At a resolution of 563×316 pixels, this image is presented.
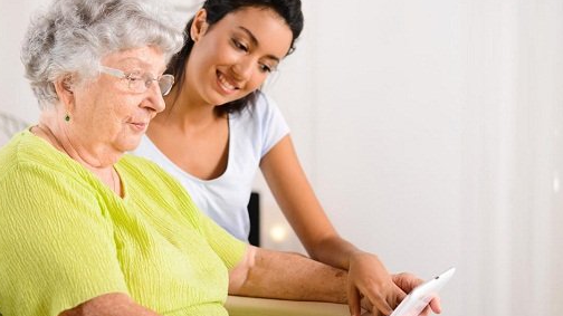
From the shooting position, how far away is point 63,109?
141cm

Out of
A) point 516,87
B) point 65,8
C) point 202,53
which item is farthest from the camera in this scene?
point 516,87

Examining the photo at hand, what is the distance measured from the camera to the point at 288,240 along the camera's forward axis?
396 cm

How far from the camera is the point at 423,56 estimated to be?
368 cm

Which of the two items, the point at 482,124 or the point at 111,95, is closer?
the point at 111,95

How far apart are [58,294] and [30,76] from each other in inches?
16.1

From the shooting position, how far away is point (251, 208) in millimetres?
3672

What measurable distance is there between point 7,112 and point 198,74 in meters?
1.77

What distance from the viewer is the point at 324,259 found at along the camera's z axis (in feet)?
6.75

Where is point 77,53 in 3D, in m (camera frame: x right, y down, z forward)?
(-0.32, -0.17, 1.36)

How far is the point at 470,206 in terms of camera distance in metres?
3.50

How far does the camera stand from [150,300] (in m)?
1.38

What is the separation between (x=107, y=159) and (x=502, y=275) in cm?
232

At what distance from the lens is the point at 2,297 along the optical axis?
47.9 inches

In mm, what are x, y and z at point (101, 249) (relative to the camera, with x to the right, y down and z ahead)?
(-257, 130, 1233)

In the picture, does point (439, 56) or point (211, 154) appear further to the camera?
point (439, 56)

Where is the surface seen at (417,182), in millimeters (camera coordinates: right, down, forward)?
(578, 105, 3710)

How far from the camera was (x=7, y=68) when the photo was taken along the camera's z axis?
362 cm

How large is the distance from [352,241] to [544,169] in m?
0.94

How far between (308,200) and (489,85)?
4.78 ft

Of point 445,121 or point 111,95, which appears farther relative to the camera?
point 445,121

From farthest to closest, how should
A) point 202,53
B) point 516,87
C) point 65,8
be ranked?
point 516,87, point 202,53, point 65,8

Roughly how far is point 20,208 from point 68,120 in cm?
24
